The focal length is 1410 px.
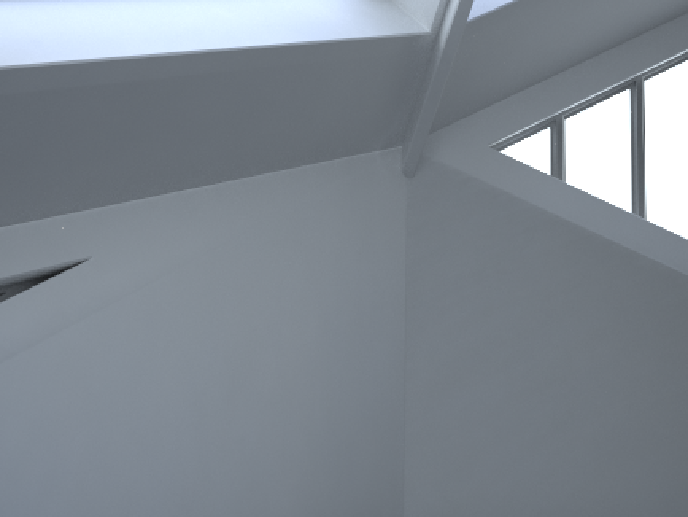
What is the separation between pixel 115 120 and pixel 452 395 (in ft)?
23.7

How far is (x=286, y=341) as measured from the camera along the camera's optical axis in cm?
1671

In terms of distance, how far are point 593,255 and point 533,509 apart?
3662 millimetres

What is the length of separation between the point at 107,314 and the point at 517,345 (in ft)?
23.1

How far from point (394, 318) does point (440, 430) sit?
1.63 metres

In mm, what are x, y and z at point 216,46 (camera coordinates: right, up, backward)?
(-1274, 2120, -14184)

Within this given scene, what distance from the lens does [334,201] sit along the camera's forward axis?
58.3 ft

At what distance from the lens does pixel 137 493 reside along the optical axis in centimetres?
1438

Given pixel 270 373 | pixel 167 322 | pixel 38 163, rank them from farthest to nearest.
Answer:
1. pixel 270 373
2. pixel 167 322
3. pixel 38 163

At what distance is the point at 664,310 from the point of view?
19954mm

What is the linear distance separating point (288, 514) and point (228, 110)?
4.82 m

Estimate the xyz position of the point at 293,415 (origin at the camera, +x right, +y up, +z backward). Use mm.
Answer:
(-602, -1866, -16713)

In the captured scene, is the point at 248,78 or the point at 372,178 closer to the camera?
the point at 248,78

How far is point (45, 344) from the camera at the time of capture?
44.2 ft

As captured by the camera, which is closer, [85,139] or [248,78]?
[85,139]

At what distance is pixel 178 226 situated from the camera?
15.4 m

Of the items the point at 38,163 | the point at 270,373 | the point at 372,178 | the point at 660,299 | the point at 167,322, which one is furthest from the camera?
the point at 660,299

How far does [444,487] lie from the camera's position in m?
18.8

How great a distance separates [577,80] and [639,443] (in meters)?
5.21

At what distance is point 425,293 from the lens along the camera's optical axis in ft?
62.7

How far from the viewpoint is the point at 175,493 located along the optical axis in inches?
585

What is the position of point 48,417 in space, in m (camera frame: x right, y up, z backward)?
(-2.81, -1.51, -13.43)
